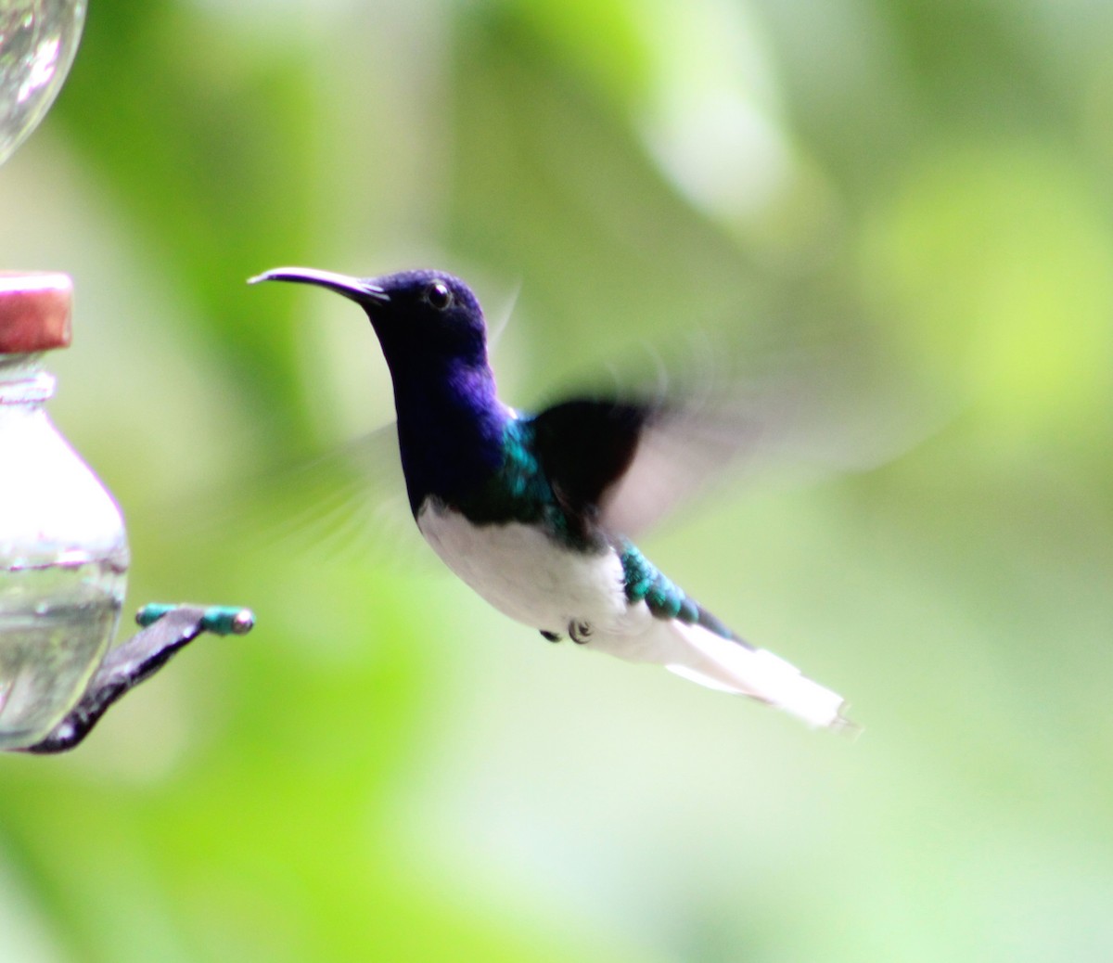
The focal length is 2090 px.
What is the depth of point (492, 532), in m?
0.30
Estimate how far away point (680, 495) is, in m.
0.29
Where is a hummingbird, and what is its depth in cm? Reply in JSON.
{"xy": [547, 494], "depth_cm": 31.0}
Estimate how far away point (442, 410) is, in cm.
30.4
